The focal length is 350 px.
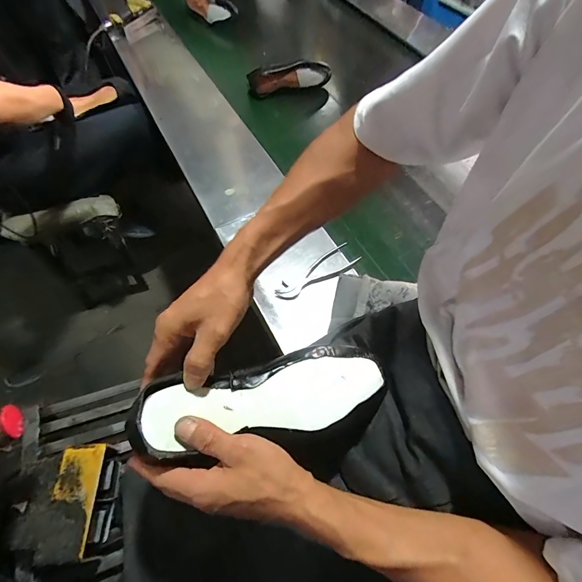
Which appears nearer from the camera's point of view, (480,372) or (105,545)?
(480,372)

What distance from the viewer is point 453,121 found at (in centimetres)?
30.5

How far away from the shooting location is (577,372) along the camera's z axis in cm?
23.0

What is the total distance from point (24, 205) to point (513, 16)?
1.262 metres

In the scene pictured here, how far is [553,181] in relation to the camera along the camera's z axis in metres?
0.239

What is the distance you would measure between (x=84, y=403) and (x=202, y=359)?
904 millimetres

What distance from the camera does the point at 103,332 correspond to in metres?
1.446

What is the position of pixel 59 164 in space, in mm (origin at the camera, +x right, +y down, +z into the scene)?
(-680, -371, 1028)

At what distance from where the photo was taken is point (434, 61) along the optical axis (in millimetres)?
290

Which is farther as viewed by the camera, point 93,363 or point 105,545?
point 93,363

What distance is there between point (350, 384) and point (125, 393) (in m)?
0.877

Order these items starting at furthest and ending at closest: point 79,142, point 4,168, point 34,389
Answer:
1. point 34,389
2. point 79,142
3. point 4,168

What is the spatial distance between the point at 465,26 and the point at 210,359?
34.7cm

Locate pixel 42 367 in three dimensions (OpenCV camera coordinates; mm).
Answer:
(-962, 295, 1360)

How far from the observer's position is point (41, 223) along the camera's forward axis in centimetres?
102.8

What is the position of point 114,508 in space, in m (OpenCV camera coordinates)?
(-0.439, 0.543, 0.875)

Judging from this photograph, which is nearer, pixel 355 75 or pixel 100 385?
pixel 100 385

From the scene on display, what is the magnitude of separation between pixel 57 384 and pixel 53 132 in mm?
931

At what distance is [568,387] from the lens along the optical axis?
23.7 centimetres

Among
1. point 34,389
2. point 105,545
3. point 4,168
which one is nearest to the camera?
point 105,545

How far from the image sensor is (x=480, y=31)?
10.48 inches

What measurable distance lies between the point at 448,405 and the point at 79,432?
3.346ft

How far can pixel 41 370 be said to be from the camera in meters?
1.356
